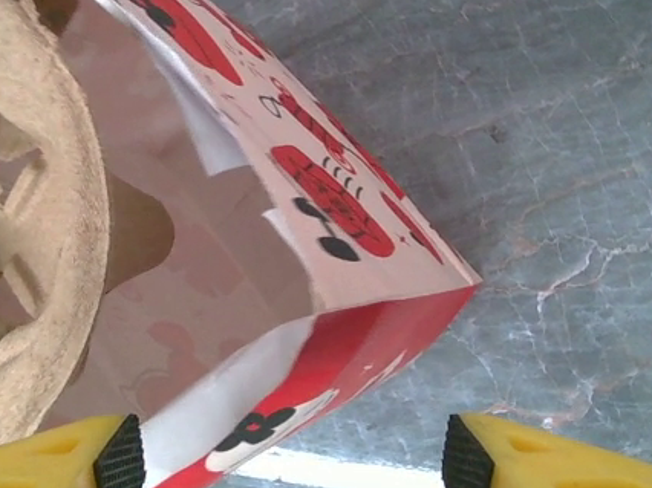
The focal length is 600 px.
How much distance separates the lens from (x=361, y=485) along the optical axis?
0.357 meters

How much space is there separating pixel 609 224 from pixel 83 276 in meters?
0.286

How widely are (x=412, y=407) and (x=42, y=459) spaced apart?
29.4cm

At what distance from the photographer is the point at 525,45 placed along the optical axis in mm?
331

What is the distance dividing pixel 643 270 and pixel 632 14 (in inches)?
5.19

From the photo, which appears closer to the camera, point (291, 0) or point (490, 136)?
point (490, 136)

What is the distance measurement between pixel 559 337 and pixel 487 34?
0.171m

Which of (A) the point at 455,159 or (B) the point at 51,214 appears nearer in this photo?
(B) the point at 51,214

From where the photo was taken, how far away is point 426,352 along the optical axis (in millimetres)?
345

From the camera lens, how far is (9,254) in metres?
0.162

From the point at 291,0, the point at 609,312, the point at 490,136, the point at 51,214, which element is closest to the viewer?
the point at 51,214

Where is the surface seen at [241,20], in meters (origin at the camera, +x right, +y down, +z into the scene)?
(-0.058, -0.151, 0.394)

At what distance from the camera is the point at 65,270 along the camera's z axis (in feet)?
0.322

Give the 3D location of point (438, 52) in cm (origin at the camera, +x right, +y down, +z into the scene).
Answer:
(6.5, -11.2, 34.8)

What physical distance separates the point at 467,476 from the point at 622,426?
26.5cm

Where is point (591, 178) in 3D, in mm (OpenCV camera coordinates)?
(138, -34, 317)

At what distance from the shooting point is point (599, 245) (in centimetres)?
31.6

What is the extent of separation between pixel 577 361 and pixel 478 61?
171 mm

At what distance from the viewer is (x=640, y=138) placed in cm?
31.0

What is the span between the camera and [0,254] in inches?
6.40

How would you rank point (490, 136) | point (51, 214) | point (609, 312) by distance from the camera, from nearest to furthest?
1. point (51, 214)
2. point (609, 312)
3. point (490, 136)

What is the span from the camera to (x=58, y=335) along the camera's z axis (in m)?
0.101
